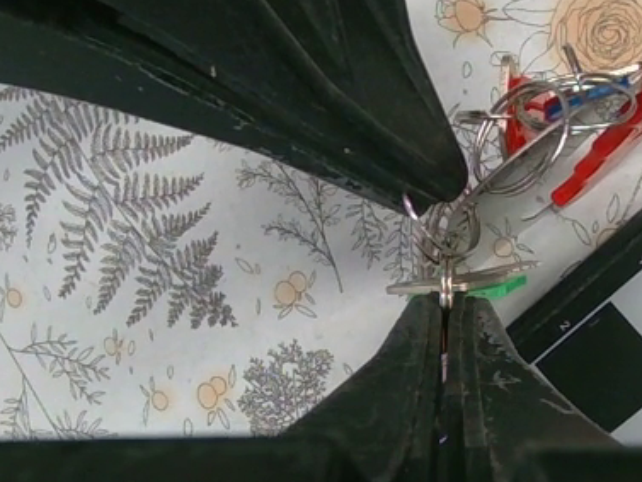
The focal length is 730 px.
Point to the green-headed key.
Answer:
(489, 292)

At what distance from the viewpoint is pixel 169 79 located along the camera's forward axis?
0.345 ft

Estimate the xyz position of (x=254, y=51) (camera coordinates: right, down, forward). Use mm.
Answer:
(-8, -26, 102)

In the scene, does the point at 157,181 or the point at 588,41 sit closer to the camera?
the point at 588,41

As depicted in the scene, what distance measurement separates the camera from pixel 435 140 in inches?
5.25

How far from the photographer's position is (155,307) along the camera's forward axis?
13.50 inches

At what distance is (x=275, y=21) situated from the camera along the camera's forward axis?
0.098m

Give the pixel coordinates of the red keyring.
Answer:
(639, 123)

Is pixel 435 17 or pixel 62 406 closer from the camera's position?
pixel 435 17

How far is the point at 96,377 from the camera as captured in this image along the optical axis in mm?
359

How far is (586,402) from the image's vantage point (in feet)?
0.807

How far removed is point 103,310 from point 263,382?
3.30 inches

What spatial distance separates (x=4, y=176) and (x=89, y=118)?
0.054 meters

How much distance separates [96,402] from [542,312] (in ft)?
0.702

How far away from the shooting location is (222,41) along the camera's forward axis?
0.325 ft

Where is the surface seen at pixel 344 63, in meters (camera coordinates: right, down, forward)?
(0.004, -0.028, 0.117)

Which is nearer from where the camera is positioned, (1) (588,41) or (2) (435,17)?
(1) (588,41)

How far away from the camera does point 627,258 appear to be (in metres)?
0.237

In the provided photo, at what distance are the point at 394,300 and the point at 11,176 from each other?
0.194 m
